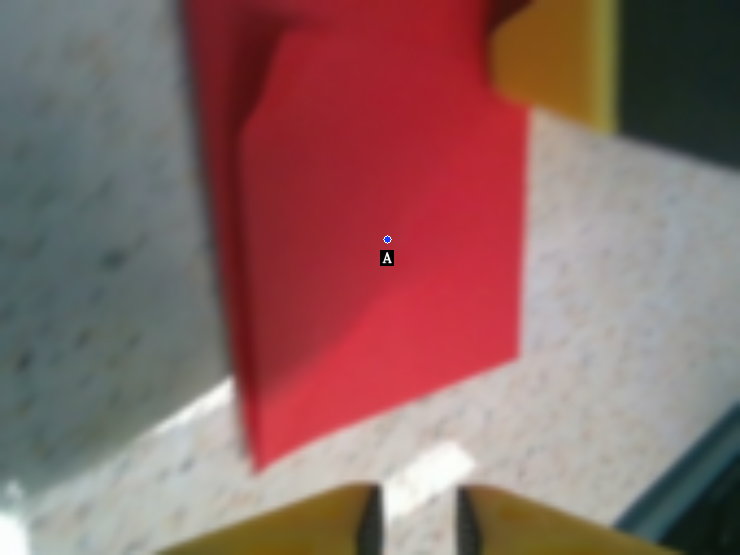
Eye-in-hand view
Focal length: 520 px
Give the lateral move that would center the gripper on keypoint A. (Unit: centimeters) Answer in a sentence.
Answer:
The lateral shift required before the jaws line up with keypoint A is 0.9 cm left.
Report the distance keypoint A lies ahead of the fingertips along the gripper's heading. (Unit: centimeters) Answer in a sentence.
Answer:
The axial distance from the jaws to keypoint A is 5.6 cm.
